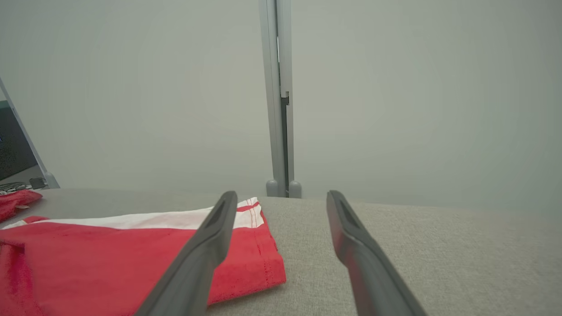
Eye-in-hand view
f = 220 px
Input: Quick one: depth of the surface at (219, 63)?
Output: Its depth is about 60.8 centimetres.
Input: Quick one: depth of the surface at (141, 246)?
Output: Its depth is about 22.3 centimetres.
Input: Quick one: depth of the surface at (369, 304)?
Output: Its depth is about 5.8 centimetres.
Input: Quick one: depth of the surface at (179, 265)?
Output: Its depth is about 6.3 centimetres.
